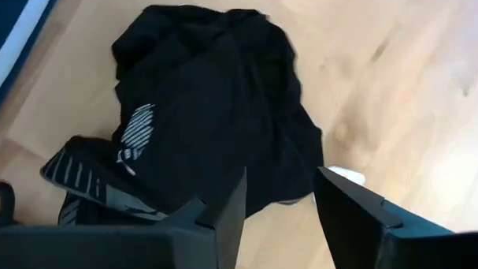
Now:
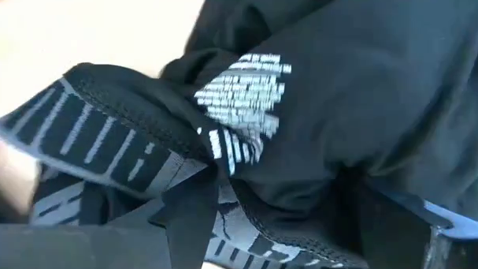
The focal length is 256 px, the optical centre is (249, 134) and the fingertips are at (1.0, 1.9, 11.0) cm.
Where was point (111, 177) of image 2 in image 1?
[89, 195]
